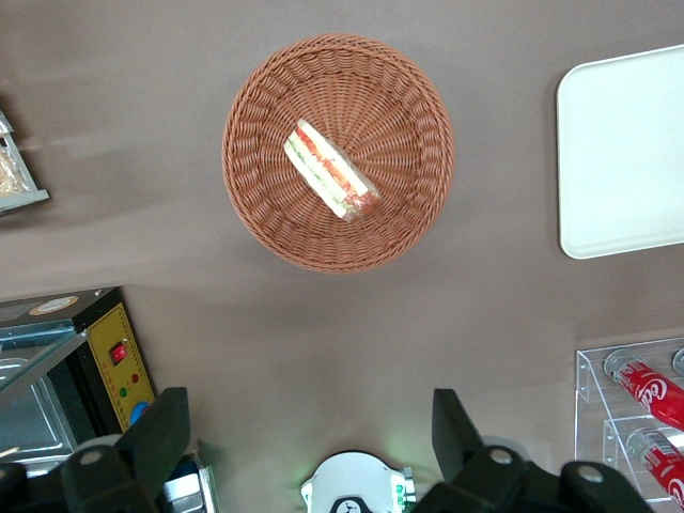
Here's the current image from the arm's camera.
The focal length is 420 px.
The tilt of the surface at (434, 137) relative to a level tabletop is 67 deg.
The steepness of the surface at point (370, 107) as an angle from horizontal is 6 deg.
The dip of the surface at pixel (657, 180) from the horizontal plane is 0 deg.
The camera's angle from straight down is 17 deg.
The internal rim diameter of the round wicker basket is 27.3 cm.
